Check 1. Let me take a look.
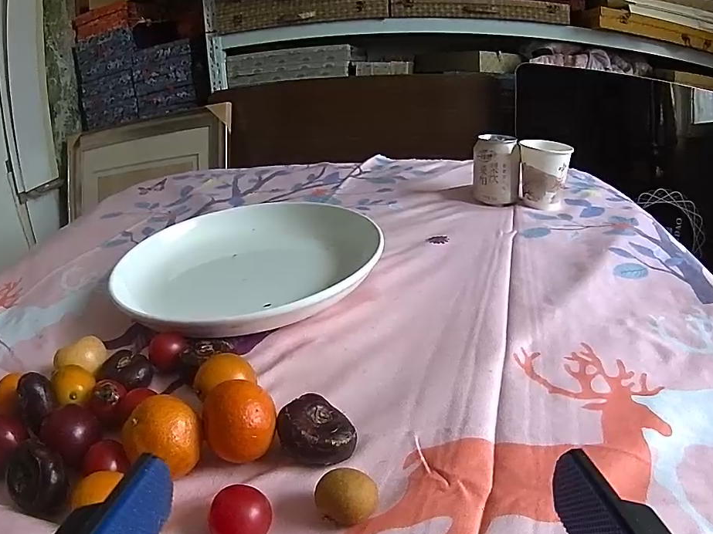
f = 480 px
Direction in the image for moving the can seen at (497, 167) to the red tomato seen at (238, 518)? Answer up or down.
Down.
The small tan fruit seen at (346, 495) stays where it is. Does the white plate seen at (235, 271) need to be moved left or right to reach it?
Right.
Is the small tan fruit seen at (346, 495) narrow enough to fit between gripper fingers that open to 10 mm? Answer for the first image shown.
No.
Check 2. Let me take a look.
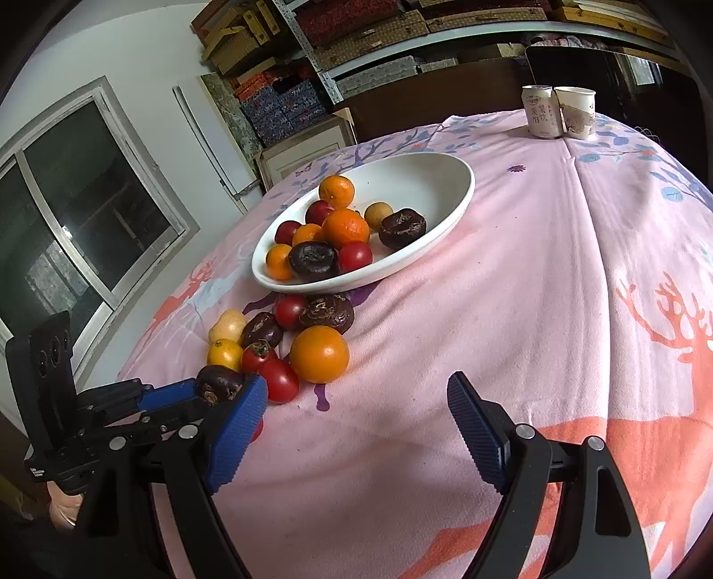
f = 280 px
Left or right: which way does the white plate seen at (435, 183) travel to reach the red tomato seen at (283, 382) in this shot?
Left.
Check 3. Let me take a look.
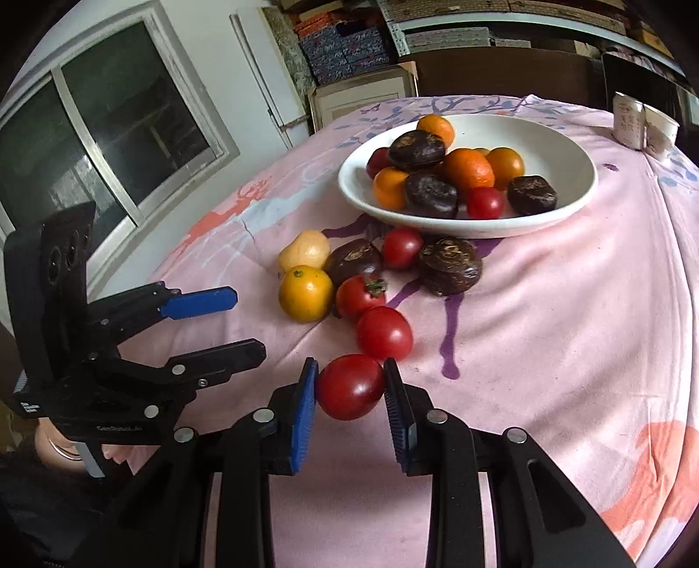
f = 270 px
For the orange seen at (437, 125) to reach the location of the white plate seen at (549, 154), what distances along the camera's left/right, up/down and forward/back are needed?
Right by 115 mm, down by 42 mm, back by 48 mm.
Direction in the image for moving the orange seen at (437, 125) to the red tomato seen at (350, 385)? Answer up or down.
Down.
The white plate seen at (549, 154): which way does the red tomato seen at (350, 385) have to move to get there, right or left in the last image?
Right.
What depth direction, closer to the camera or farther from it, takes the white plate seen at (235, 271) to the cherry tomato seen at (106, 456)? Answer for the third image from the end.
Closer.
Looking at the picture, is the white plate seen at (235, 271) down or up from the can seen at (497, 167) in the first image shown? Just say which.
Down.
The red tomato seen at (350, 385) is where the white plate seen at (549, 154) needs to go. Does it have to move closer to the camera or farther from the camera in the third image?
Closer.
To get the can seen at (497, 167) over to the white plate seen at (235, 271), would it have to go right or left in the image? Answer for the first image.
Left.
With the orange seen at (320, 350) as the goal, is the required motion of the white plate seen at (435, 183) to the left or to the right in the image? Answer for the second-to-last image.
Left.
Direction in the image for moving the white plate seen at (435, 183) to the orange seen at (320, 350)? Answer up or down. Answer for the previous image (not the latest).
Down.
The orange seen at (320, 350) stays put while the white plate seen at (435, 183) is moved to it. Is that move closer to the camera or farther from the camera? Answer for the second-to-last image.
Closer.
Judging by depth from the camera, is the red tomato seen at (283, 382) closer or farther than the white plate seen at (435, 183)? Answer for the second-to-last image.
Closer.
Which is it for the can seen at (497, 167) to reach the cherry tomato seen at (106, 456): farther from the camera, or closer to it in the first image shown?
Closer.
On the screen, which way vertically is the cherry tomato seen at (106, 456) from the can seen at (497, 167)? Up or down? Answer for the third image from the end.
Down.
